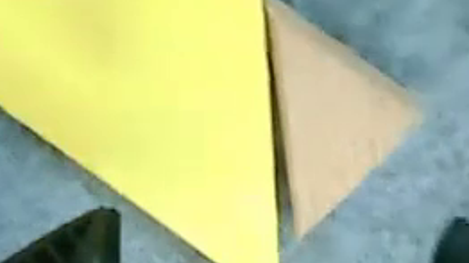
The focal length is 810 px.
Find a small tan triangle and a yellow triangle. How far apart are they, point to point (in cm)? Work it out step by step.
Small tan triangle: at (330, 117), depth ≈ 14.3 cm
Yellow triangle: at (117, 83), depth ≈ 14.2 cm
Offset in the image plane ≈ 3.8 cm
Depth offset = 14.3 − 14.2 = 0.1 cm
Total distance = √(offset in the image plane² + depth offset²) = √(3.8² + 0.1²) = 3.8 cm
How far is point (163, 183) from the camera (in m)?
0.151
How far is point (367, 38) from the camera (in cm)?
14.2
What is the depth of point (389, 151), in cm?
14.6
